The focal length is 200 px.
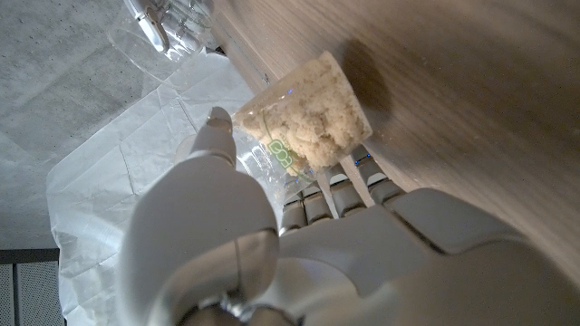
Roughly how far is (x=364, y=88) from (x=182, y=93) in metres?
0.916

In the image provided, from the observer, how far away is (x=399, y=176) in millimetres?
172

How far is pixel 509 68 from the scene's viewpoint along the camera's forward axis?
0.067 meters

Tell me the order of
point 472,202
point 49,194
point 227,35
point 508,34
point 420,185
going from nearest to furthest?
point 508,34 < point 472,202 < point 420,185 < point 227,35 < point 49,194

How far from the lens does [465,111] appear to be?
0.089 meters

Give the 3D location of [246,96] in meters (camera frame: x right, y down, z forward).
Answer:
(-0.152, -0.260, 0.795)

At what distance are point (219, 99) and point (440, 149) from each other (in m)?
0.831

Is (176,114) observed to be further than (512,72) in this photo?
Yes

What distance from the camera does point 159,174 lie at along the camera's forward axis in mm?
761

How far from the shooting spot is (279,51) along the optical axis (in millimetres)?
254

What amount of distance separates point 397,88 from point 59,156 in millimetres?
1378

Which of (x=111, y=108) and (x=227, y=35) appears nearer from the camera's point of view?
(x=227, y=35)

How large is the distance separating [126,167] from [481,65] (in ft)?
3.368

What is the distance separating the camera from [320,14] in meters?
0.140

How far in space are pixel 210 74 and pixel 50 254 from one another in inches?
60.04

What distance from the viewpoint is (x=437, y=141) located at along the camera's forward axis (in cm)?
11.4

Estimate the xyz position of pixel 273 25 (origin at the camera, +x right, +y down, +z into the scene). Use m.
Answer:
(-0.014, -0.147, 0.227)

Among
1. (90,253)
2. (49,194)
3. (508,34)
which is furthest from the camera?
(49,194)

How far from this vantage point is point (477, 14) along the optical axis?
6.7 centimetres

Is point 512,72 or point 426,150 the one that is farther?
point 426,150

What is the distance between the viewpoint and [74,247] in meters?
0.719

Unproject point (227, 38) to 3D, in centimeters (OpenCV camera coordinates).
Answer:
(-16.0, -33.3, 56.2)
